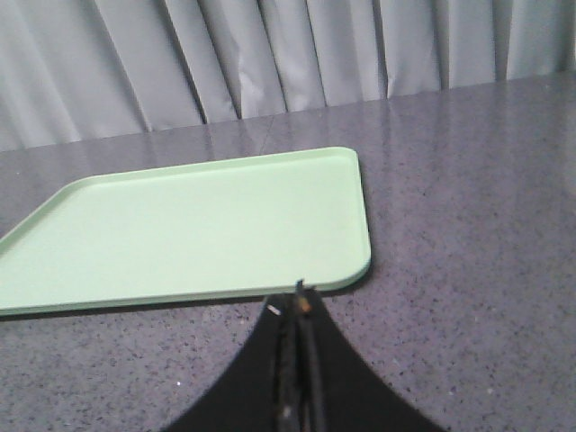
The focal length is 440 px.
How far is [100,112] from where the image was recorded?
811mm

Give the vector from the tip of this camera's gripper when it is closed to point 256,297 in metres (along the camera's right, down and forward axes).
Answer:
(-0.025, 0.037, 0.217)

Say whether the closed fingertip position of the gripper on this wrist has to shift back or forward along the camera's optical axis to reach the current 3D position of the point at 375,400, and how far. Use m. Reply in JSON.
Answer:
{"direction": "back", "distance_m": 0.049}

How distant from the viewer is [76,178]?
65.0 centimetres

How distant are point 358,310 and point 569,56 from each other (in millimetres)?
640

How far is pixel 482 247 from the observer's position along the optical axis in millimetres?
341

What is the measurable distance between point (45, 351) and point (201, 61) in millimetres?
554

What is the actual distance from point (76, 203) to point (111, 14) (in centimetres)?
34.8

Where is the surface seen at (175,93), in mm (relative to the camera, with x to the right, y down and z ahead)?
(-193, -197, 780)

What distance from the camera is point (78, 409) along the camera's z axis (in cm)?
27.0

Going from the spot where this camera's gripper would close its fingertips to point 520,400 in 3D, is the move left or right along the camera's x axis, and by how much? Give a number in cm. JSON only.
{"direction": "right", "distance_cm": 11.5}

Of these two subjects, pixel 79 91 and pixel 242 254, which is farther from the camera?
pixel 79 91

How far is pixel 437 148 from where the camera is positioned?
20.56 inches

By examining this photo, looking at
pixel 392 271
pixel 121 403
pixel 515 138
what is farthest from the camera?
pixel 515 138

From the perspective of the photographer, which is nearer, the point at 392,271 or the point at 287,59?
the point at 392,271

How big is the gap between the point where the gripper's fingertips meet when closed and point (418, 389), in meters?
0.16

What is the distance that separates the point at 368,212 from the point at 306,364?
1.124 feet

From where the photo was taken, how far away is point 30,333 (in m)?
0.34

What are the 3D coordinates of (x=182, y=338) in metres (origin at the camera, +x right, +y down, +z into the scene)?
(-0.071, 0.092, 0.308)

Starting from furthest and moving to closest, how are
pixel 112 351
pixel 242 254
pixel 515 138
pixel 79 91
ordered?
pixel 79 91 → pixel 515 138 → pixel 242 254 → pixel 112 351

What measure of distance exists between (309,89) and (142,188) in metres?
0.35

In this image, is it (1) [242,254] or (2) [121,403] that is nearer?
(2) [121,403]

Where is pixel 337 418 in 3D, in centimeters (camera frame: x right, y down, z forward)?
(0.7, 3.0, 6.3)

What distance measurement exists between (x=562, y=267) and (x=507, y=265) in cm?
3.4

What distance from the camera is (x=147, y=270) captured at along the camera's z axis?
1.270 ft

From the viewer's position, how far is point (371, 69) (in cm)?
74.0

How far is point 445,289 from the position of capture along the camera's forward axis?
30.7 centimetres
